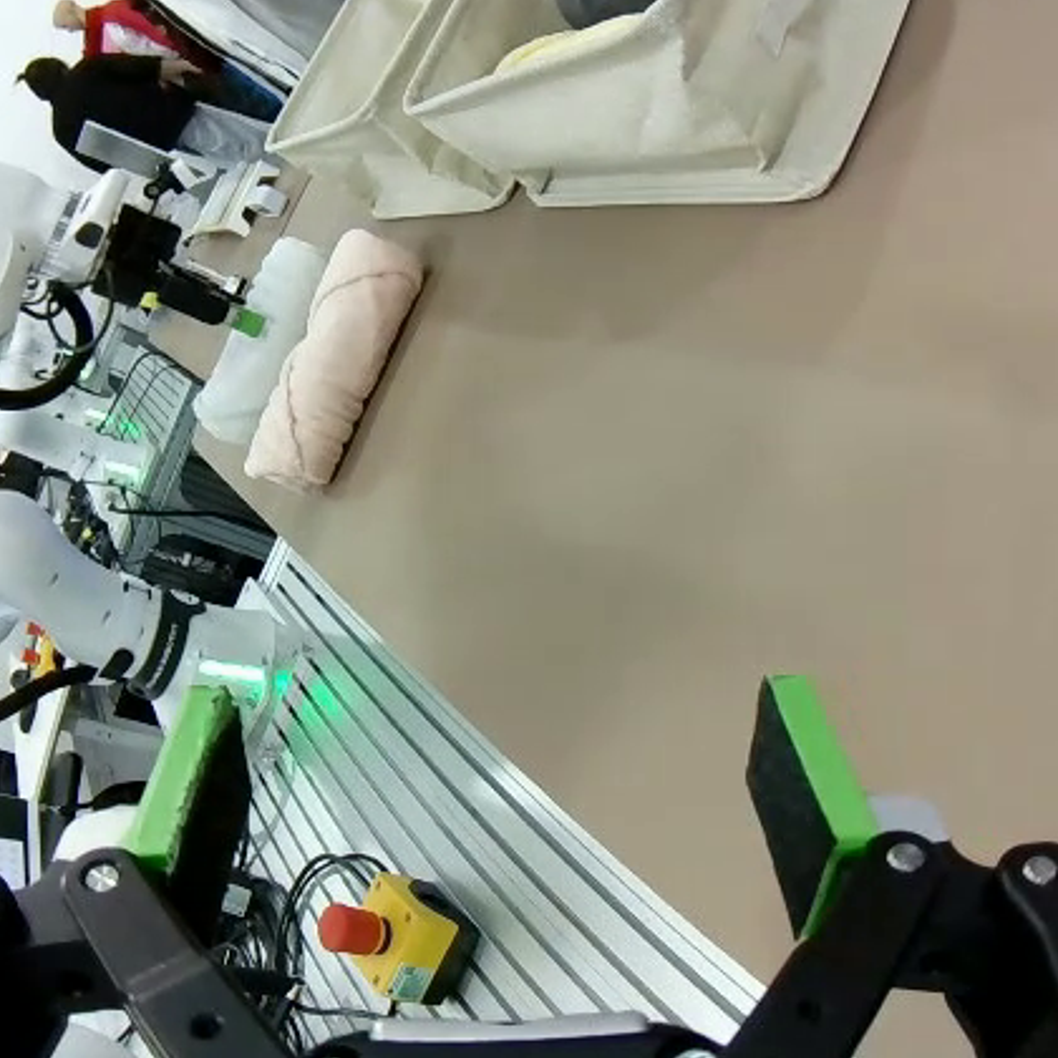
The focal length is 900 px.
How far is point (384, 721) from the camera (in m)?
0.836
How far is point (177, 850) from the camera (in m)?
0.097
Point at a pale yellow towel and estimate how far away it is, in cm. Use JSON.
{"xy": [371, 280], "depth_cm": 68.7}
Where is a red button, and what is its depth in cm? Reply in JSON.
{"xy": [348, 930], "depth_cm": 59.6}
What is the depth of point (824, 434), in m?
0.363
